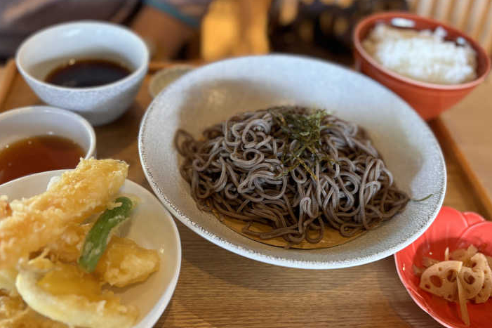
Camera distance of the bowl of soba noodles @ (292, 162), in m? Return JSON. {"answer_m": 0.370}
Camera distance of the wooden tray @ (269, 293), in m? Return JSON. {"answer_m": 0.340}
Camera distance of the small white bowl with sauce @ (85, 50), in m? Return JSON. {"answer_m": 0.451}
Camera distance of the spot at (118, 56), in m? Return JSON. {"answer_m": 0.450}
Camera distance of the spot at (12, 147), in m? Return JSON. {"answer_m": 0.376}
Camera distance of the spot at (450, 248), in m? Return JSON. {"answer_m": 0.367}
